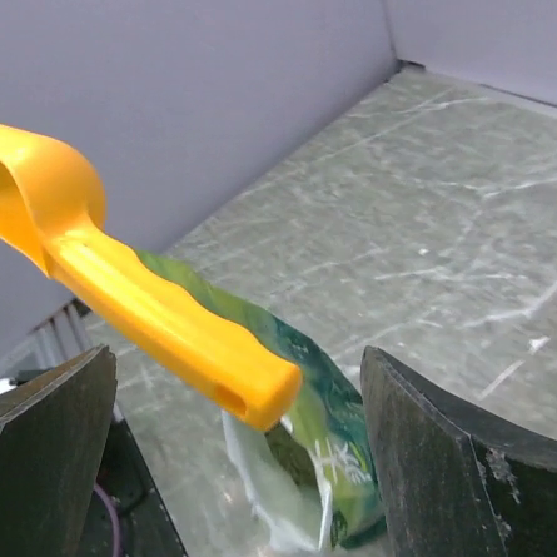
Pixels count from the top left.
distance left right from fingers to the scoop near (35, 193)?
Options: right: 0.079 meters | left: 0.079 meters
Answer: left: 0.079 meters
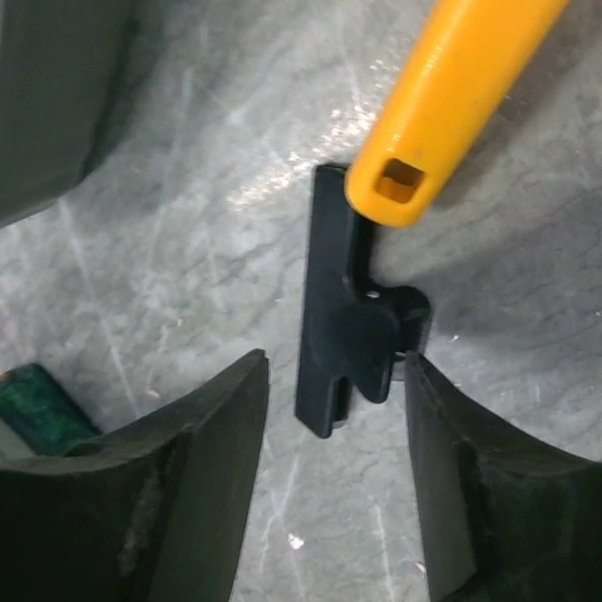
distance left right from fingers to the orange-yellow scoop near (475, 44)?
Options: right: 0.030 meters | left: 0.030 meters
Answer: right: 0.030 meters
